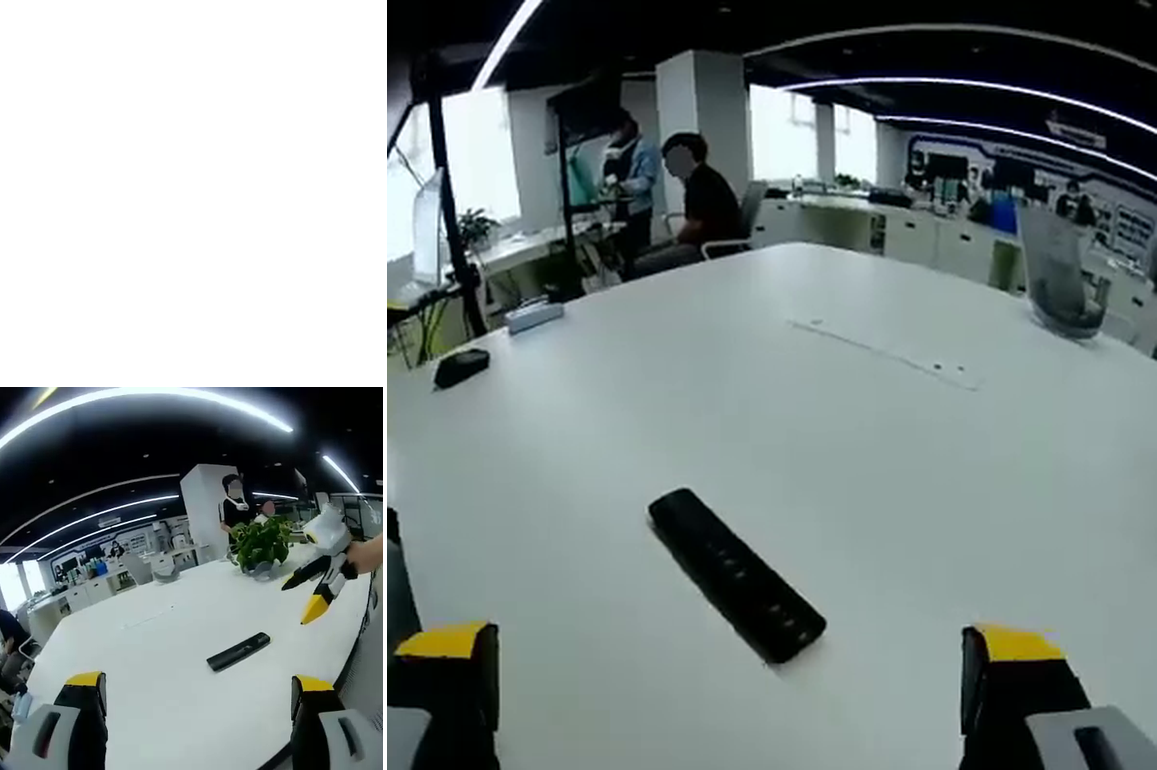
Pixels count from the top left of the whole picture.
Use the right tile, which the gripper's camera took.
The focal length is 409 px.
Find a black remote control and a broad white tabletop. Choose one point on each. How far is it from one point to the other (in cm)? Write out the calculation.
Black remote control: at (737, 575), depth ≈ 24.4 cm
Broad white tabletop: at (890, 466), depth ≈ 33.4 cm
Difference across the image ≈ 14.8 cm
Depth difference = 33.4 - 24.4 = 9.0 cm
Distance = √(difference across the image² + depth difference²) = √(14.8² + 9.0²) = 17.3 cm
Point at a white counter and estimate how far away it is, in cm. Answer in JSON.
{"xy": [928, 505], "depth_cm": 29.5}
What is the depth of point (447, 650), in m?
0.076
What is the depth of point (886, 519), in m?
0.289
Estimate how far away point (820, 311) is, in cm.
63.9
